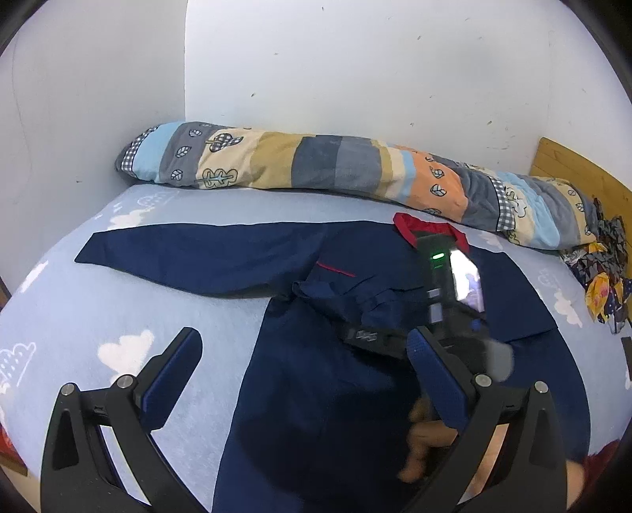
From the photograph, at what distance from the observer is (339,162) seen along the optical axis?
553mm

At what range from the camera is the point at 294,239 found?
43.7cm

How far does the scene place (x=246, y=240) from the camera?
17.08 inches

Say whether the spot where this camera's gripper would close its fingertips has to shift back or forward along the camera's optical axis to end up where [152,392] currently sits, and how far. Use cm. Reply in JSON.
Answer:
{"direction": "back", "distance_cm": 7.1}

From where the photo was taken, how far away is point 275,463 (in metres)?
0.14

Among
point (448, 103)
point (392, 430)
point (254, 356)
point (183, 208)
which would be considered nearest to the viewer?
point (392, 430)

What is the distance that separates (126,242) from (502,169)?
1542 mm

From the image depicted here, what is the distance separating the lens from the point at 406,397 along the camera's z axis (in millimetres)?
202

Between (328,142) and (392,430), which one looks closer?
(392,430)

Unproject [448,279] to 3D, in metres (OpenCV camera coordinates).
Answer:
(0.096, 0.014, 0.140)

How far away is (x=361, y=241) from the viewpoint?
16.86 inches

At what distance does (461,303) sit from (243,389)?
0.654ft

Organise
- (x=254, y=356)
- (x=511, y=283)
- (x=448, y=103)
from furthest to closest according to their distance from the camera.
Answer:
(x=448, y=103)
(x=511, y=283)
(x=254, y=356)

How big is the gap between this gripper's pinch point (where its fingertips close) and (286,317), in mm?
152

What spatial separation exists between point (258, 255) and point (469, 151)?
44.36 inches

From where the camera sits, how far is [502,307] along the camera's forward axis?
0.995 ft

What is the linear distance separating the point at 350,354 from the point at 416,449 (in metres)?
0.13

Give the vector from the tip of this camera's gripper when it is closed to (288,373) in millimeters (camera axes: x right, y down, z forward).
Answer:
(-14, 78, 90)

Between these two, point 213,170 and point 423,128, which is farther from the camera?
point 423,128

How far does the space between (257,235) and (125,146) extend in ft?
2.16

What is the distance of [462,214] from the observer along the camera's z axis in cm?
53.6

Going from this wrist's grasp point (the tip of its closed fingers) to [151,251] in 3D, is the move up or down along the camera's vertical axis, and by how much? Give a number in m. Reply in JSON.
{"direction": "up", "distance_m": 0.046}

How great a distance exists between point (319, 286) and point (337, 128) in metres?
0.88

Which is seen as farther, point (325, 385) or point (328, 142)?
point (328, 142)

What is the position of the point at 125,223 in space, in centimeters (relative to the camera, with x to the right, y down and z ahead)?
(-43.2, -8.3, 46.9)

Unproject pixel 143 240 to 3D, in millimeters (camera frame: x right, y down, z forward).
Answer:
(-315, -35, 405)

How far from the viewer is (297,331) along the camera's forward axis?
0.861 feet
